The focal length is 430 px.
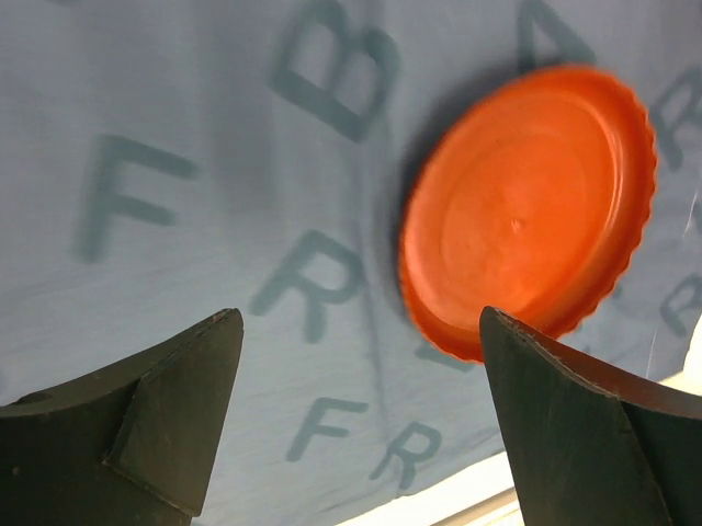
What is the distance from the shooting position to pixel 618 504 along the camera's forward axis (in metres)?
0.070

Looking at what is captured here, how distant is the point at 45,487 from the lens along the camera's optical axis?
6.1 cm

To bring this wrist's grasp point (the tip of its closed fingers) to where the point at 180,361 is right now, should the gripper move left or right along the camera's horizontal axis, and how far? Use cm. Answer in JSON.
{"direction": "left", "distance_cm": 4.2}

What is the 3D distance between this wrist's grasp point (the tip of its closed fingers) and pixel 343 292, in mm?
82

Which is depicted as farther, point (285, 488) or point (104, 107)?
point (285, 488)

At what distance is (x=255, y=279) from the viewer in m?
0.211

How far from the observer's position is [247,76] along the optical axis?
17.1 cm

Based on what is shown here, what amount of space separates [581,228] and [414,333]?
129 millimetres

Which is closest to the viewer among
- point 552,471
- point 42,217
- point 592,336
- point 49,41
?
point 552,471

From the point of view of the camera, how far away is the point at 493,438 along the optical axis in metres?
0.349

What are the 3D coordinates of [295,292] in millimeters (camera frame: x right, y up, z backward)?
(-31, -15, -221)

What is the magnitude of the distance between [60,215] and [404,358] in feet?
0.643

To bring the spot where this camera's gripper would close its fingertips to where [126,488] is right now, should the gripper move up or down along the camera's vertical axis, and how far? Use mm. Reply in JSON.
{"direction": "down", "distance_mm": 22}

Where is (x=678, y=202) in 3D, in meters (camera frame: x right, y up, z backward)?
(0.225, 0.043, -0.297)

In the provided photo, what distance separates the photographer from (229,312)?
140 mm

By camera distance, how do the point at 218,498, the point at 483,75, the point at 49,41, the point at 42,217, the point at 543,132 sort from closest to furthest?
1. the point at 49,41
2. the point at 42,217
3. the point at 483,75
4. the point at 543,132
5. the point at 218,498

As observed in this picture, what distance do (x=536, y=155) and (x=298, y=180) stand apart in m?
0.135

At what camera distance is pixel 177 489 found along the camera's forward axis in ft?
0.324

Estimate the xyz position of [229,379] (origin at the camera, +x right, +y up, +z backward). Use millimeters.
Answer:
(-41, -37, -137)

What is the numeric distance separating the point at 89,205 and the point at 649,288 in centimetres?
37.6

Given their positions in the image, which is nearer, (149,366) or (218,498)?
(149,366)

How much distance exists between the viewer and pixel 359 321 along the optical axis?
0.798 ft

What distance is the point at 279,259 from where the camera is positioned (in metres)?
0.210

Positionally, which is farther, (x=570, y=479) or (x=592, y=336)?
(x=592, y=336)

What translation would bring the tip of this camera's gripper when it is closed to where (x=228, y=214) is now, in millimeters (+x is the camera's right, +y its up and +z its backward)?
(-59, 41, -44)

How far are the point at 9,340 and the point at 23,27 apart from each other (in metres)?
0.127

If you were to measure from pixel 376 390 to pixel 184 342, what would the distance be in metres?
0.186
